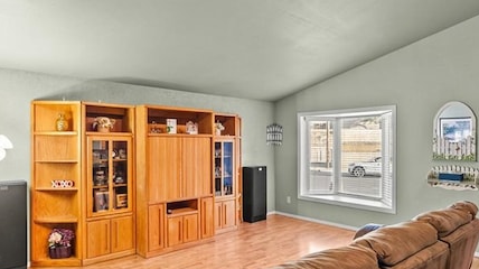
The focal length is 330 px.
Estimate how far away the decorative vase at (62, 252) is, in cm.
383.8
